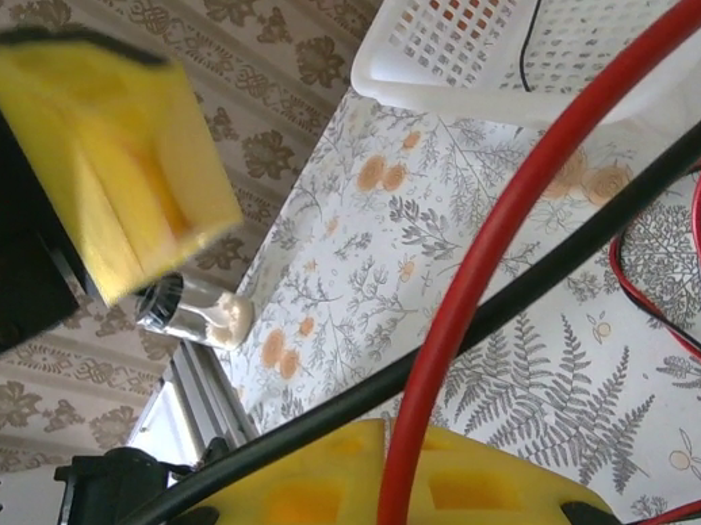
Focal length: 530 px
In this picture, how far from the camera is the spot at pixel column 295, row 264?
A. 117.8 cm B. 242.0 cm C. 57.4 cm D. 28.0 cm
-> C
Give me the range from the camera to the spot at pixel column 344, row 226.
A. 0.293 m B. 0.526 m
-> B
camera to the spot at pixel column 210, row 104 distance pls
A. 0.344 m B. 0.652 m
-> B
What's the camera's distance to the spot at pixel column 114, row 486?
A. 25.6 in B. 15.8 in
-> B
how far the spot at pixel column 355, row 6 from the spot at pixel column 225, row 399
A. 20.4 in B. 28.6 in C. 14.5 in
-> A
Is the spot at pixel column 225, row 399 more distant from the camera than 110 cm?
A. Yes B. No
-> B
